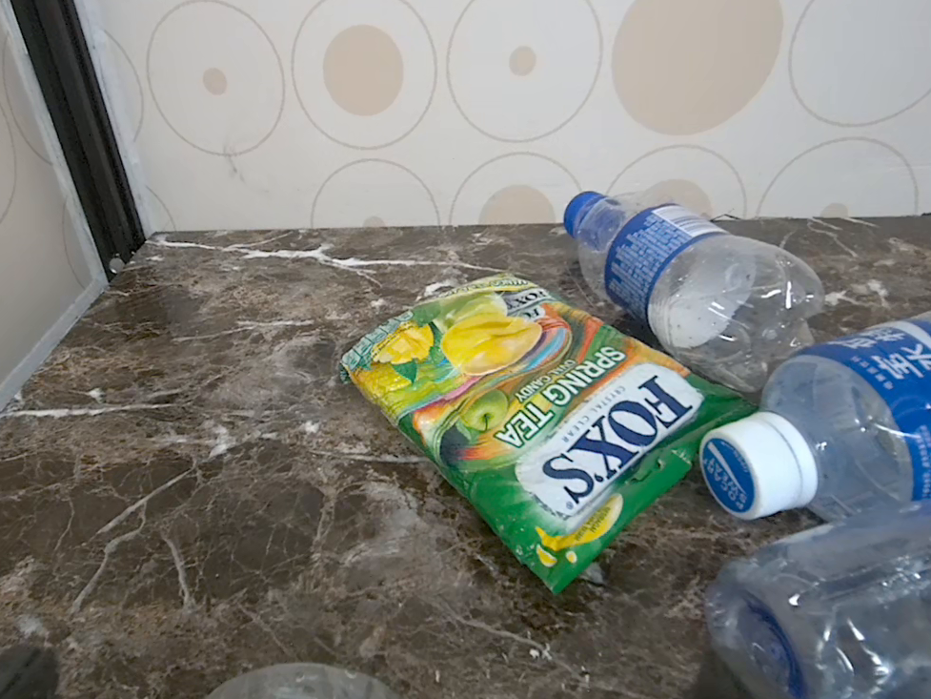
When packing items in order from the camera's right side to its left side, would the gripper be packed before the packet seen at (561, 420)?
no
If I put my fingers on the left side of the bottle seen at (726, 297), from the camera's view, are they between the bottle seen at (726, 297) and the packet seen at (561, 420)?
yes
